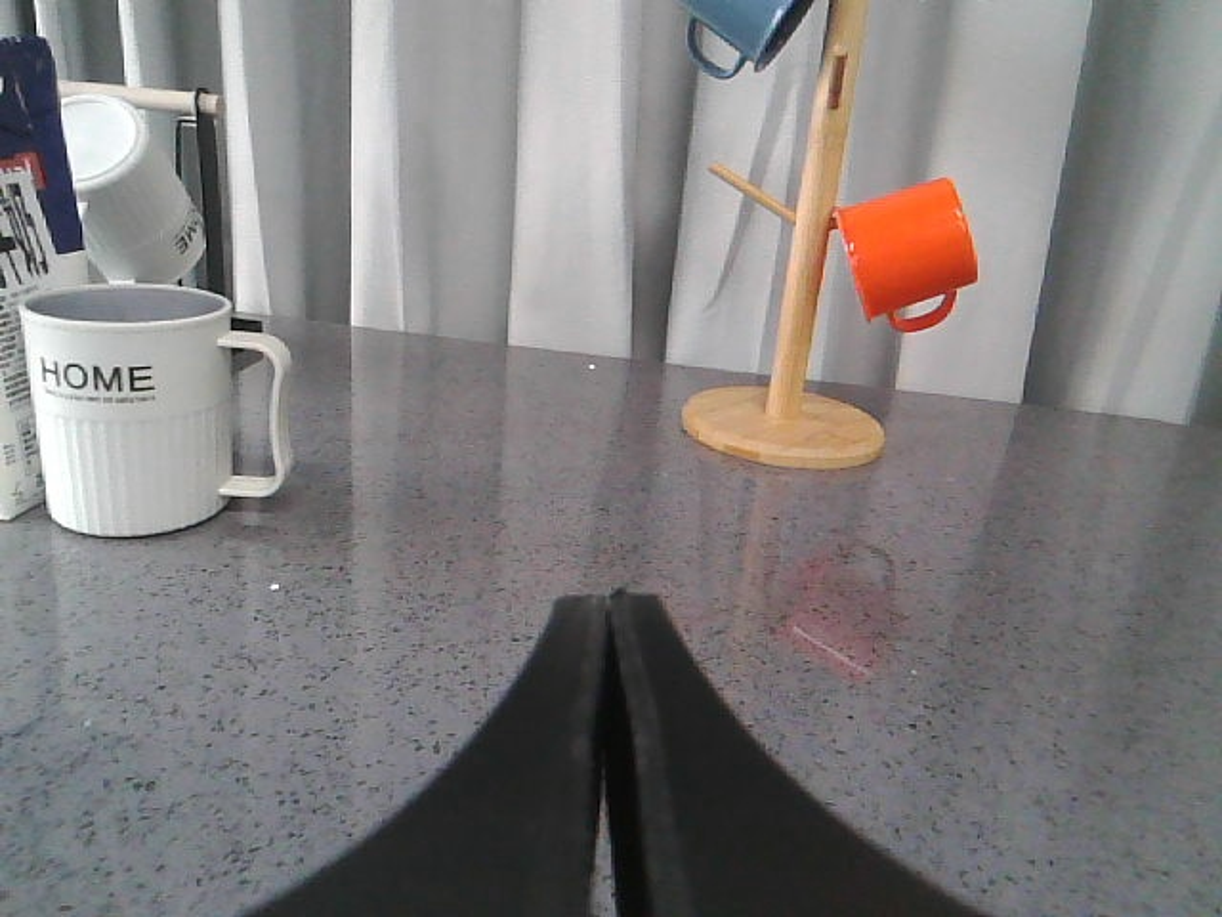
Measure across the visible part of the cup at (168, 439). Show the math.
Real span ≈ 11.9 cm
Endpoints: (149, 285), (179, 528)
Apparent span = √((179 − 149)² + (528 − 285)²) = 245 px
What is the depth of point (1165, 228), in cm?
67.9
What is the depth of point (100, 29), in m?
0.76
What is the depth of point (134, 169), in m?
0.55
